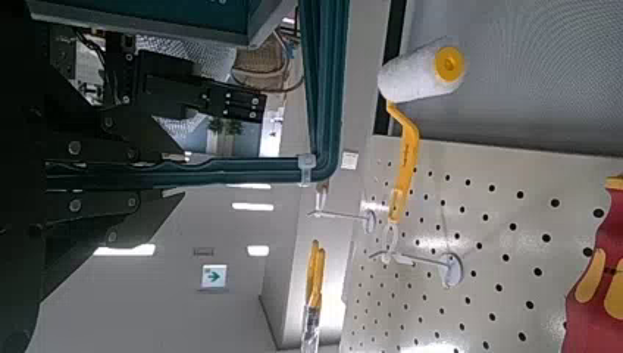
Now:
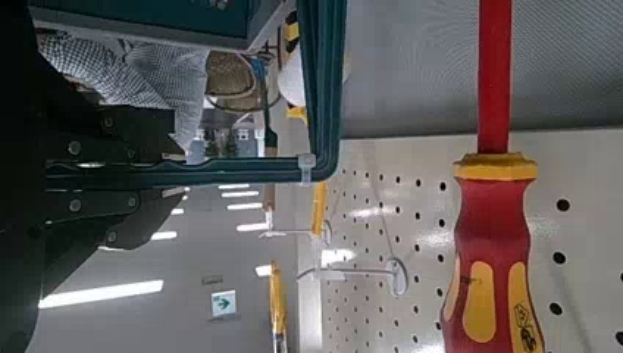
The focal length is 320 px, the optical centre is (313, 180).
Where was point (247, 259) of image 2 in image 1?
[241, 237]
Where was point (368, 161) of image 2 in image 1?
[433, 161]
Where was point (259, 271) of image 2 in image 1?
[251, 250]
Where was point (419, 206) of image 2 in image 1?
[489, 209]
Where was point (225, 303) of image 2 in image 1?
[215, 276]
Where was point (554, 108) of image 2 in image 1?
out of view
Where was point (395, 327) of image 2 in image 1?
[440, 314]
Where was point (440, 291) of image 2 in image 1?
[499, 287]
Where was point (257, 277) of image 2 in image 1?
[248, 255]
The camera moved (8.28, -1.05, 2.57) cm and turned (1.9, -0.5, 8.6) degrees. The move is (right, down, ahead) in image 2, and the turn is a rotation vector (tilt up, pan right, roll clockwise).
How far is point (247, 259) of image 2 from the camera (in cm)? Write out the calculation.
In image 1: (241, 237)
Lens distortion: small
Corrected for the turn = (241, 237) rotated by (-1.9, 0.5, -8.6) degrees = (254, 258)
Disparity in x = 254 - 247 = 7 px, too small to triangulate
Estimated depth ~ 337.2 cm
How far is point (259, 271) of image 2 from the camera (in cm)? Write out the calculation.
In image 1: (251, 250)
Lens distortion: small
Corrected for the turn = (251, 250) rotated by (-1.9, 0.5, -8.6) degrees = (265, 269)
Disparity in x = 265 - 259 = 6 px, too small to triangulate
Estimated depth ~ 333.6 cm
